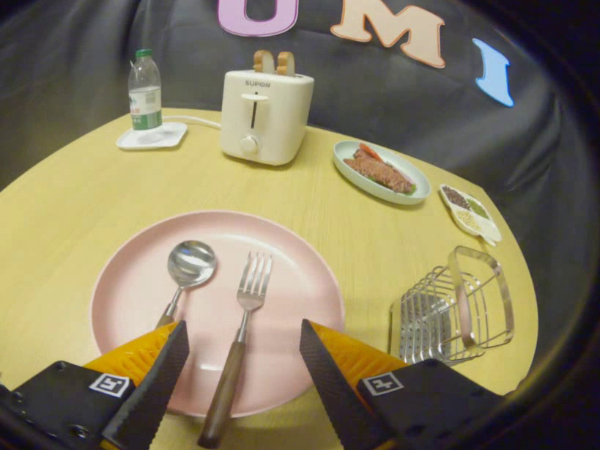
Between the spoon at (x=186, y=269) and the fork at (x=238, y=347), the object deeper in the scene is the spoon.
Between the plate at (x=291, y=281) and the point at (x=337, y=78), the object deeper in the scene is the point at (x=337, y=78).
Between the point at (x=64, y=275) and the point at (x=435, y=183), the object deeper in the scene is the point at (x=435, y=183).
Between the point at (x=222, y=268) and the point at (x=413, y=357), the object deeper in the scene is the point at (x=222, y=268).
The point at (x=383, y=331) sits 20.8 centimeters from the camera.
The estimated depth of the point at (x=62, y=233) from the camera is 19.0 centimeters.
